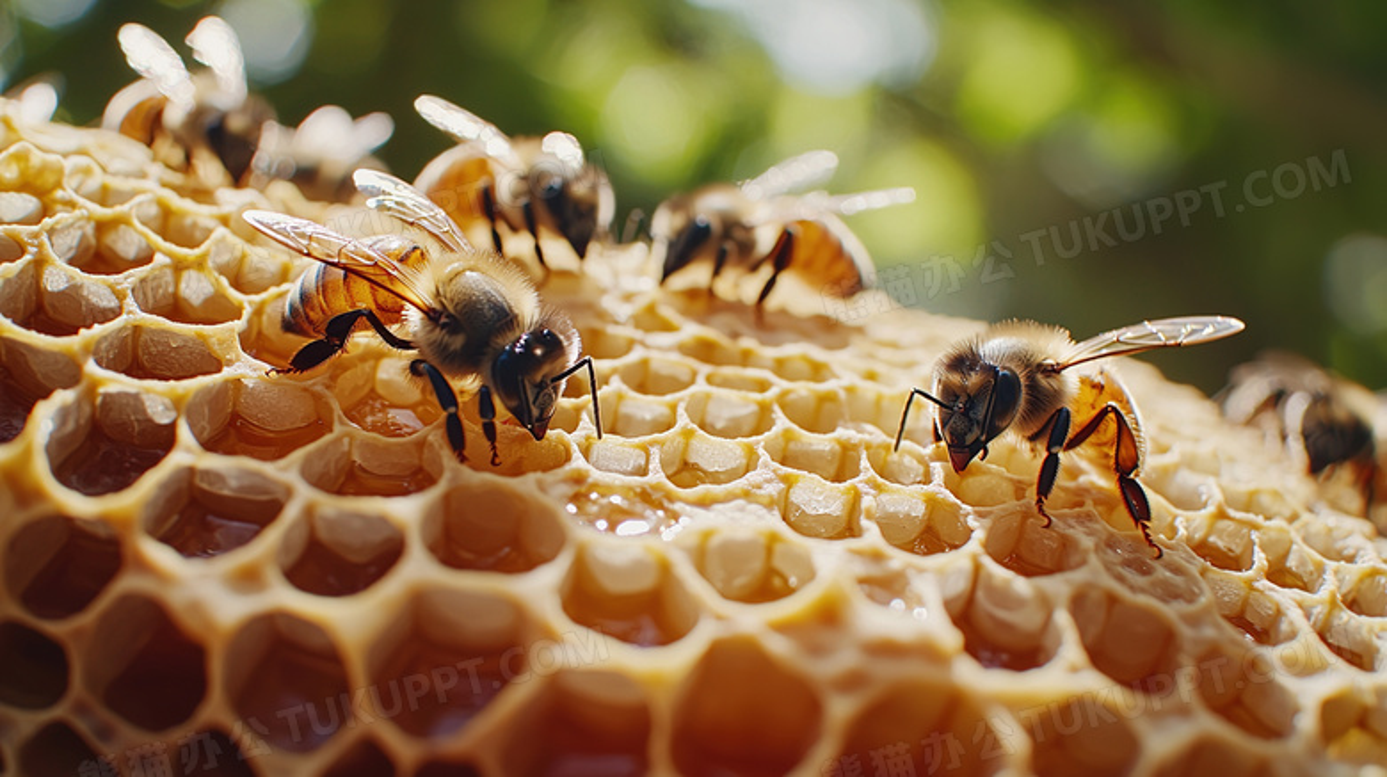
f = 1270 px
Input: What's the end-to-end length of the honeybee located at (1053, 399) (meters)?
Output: 0.014 m
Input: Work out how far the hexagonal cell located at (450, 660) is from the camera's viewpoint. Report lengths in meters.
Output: 0.043 m
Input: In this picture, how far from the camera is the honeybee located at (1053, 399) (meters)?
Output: 0.052 m
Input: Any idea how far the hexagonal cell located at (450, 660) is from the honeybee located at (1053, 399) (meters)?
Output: 0.026 m
